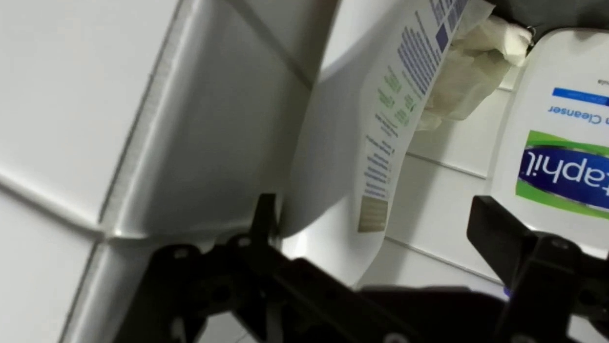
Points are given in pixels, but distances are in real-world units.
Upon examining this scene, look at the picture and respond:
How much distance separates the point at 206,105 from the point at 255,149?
0.036m

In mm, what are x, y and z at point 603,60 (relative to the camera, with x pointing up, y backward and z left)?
(63, -203, -171)

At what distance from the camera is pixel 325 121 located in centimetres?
14.0

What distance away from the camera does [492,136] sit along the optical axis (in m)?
0.272

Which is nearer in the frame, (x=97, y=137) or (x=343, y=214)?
(x=97, y=137)

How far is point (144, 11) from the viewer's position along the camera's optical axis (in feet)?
0.313

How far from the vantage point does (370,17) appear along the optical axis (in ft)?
0.455

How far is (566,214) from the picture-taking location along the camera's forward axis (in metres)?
0.208

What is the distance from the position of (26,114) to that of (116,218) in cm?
4.3

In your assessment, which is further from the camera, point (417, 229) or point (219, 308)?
point (417, 229)

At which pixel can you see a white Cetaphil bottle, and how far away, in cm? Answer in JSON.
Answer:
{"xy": [571, 156], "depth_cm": 20.8}

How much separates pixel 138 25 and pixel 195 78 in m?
0.020

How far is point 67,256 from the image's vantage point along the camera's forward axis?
0.312 feet

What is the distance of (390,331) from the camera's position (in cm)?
7.1

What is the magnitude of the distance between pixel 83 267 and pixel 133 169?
0.028 meters

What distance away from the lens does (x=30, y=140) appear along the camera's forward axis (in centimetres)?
10.1

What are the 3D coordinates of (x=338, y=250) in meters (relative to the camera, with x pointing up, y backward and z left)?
(-0.034, -0.153, -0.015)

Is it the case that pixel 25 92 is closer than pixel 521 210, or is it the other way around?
pixel 25 92
